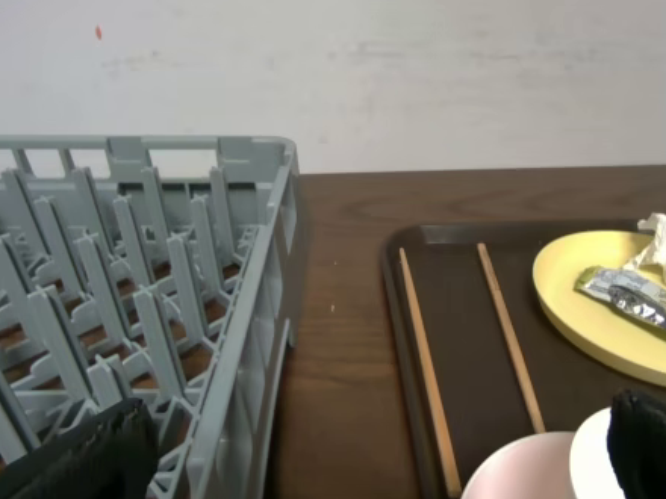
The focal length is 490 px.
> How far is the grey dish rack at 12,292 from where the fingertips are?
1: 46.5 centimeters 2: 31.5 centimeters 3: 21.3 centimeters 4: 68.8 centimeters
2
> How far do I need to slide sideways to line up with the round yellow plate at 637,350?
1: left 18.6 centimeters 2: right 18.6 centimeters
2
> To have my jaws aim straight at the thin wooden chopstick at 447,452, which way in my camera view: up or down?
1: down 2: up
1
> Sideways adjustment for the thin wooden chopstick at 447,452?
1: right 4.1 centimeters 2: left 4.1 centimeters
1
> how far till the fingertips are even with the thin wooden chopstick at 447,452
1: 6.4 centimeters 2: 3.3 centimeters 3: 1.7 centimeters 4: 12.3 centimeters
4
> What forward distance along the approach axis separates the fingertips from the round yellow plate at 637,350?
1: 9.6 centimeters 2: 20.8 centimeters
2
